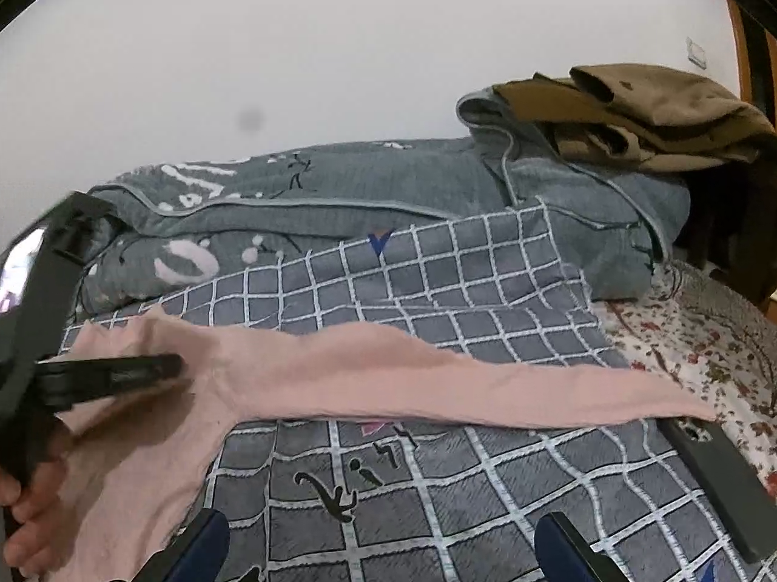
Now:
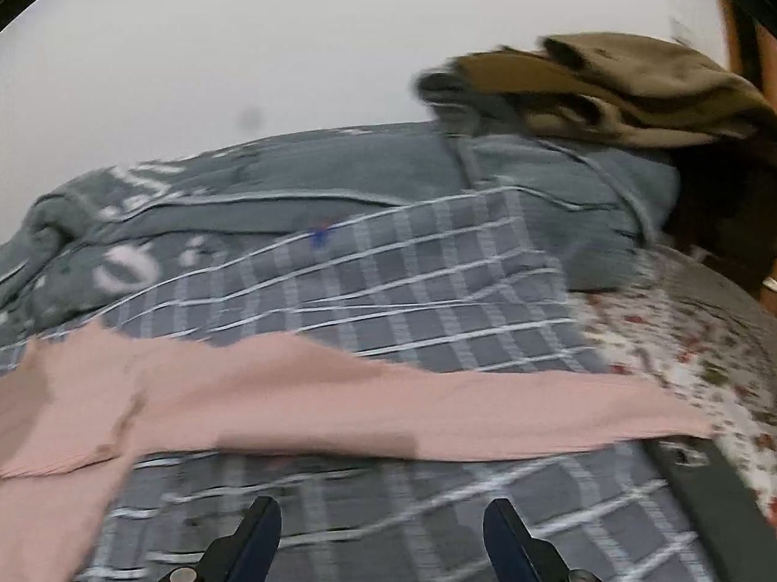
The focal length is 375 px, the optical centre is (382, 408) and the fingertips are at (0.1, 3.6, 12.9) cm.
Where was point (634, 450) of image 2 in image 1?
[653, 427]
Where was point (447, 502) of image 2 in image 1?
[512, 458]
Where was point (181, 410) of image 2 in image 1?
[268, 386]
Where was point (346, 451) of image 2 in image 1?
[426, 419]
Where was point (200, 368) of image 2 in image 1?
[280, 352]
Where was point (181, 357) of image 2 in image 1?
[258, 342]
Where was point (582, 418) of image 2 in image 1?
[610, 401]
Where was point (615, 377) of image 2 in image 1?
[635, 372]
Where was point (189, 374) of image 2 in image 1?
[270, 357]
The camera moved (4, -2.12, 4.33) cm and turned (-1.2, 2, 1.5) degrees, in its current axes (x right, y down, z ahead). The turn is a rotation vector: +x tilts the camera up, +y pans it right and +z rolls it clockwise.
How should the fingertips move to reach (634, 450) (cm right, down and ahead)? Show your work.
Same point in image 1: (653, 427)
Lens distortion: too large to triangulate
Depth ≈ 18.7 cm
Right of the camera ≈ 15.1 cm
Down from the camera ≈ 2.5 cm
From the fingertips = (right, down, depth) - fingertips = (15.1, 2.5, 18.7) - (0.1, 3.6, 12.9) = (15.0, -1.1, 5.8) cm
Would closing now pinch that exact spot? no
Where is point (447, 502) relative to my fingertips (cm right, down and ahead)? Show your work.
Same point in image 1: (512, 458)
Lens distortion: small
With the camera's turn undone = (512, 458) rotated by (1.2, -2, -1.5) degrees = (498, 446)
Disparity in y = 446 - 502 = -56 px
Pixels from centre = 446 - 408 = 38 px
Depth = (focal length · move down - pixels from centre · move ahead) / disparity = (375 · (-2.12) - 38 · 4.33) / (-56) = (-795 - 164.54) / (-56) = -959.54 / (-56) = 17.1 cm
Right of the camera ≈ 3.1 cm
Down from the camera ≈ 4.4 cm
From the fingertips = (right, down, depth) - fingertips = (3.1, 4.4, 17.1) - (0.1, 3.6, 12.9) = (3.0, 0.8, 4.2) cm
Would closing now pinch that exact spot? no
